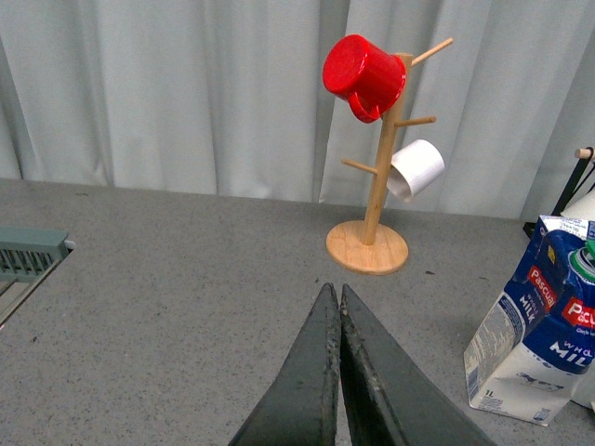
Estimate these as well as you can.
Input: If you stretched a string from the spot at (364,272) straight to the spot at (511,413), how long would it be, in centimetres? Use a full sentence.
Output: The segment joining the spot at (364,272) and the spot at (511,413) has a length of 24.1 cm.
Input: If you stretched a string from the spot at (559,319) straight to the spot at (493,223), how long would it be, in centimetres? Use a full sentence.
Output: The segment joining the spot at (559,319) and the spot at (493,223) has a length of 44.3 cm.
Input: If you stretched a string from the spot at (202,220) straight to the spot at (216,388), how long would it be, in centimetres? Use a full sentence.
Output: The segment joining the spot at (202,220) and the spot at (216,388) has a length of 32.3 cm.
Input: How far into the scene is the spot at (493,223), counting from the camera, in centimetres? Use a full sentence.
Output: The range from the camera to the spot at (493,223) is 69.0 cm.
